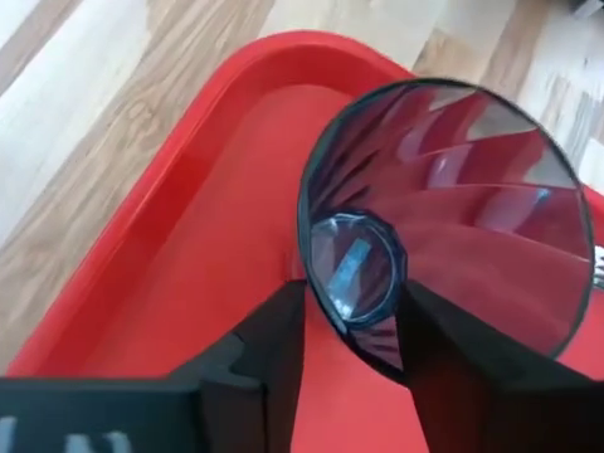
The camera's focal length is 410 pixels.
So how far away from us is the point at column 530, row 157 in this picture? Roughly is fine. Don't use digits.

Five inches.

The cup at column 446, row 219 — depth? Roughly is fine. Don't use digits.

Six inches.

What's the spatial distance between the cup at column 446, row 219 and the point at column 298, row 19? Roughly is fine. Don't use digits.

Seven inches.

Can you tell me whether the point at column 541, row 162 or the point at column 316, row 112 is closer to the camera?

The point at column 541, row 162.

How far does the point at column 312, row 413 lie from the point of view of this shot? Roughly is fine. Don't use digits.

Eight inches.

